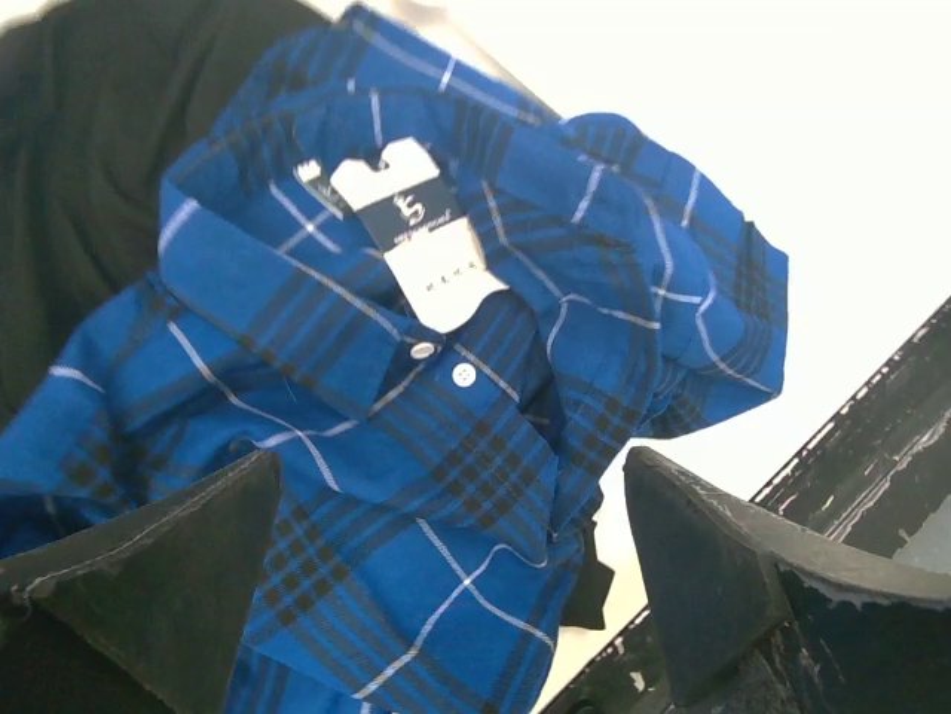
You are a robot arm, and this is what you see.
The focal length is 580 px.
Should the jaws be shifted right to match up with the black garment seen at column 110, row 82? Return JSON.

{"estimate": false}

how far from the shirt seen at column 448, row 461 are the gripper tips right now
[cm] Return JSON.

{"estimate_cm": 12.6}

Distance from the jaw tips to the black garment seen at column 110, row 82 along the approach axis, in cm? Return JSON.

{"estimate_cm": 22.6}

